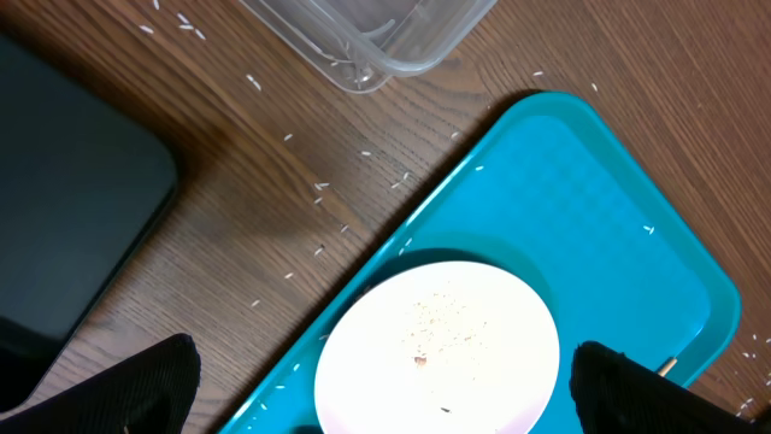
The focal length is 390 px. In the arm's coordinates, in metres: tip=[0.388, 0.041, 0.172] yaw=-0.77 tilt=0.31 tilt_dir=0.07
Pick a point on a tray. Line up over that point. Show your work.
Tray: pixel (547, 209)
Spot straight below the gripper: (329, 210)
Offset right in the picture ≈ 0.161 m
Offset up in the picture ≈ -0.004 m
Picture right, in the arm's axes = (cos(yaw), sin(yaw)) = (cos(-0.77), sin(-0.77)) = (0.718, -0.696)
Picture up, in the arm's axes = (-sin(yaw), cos(yaw)) = (0.696, 0.718)
Move = offset right * picture right + offset up * picture up = 0.161 * (0.718, -0.696) + (-0.004) * (0.696, 0.718) = (0.113, -0.115) m
New position = tip + move = (0.388, 0.041) + (0.113, -0.115) = (0.501, -0.074) m
Length of the move = sqrt(0.113^2 + (-0.115)^2) = 0.161 m
Lined up before the move (within 0.02 m)? 0.161 >= 0.02, so no
